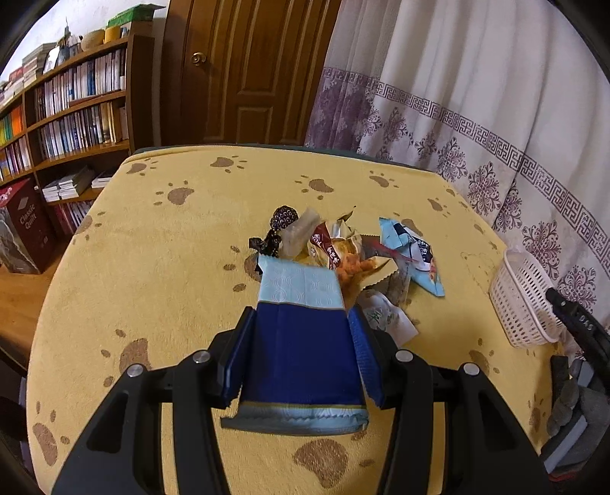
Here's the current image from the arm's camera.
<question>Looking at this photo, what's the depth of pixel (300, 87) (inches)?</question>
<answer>approximately 38.7 in</answer>
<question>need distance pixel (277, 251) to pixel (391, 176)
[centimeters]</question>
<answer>approximately 36.6 cm</answer>
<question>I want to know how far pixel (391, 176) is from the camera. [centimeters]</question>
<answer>approximately 47.6 cm</answer>
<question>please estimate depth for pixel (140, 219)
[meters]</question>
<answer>approximately 0.253 m</answer>
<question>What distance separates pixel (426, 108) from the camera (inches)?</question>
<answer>approximately 19.8 in</answer>
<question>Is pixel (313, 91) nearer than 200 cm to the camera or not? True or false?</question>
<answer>true</answer>
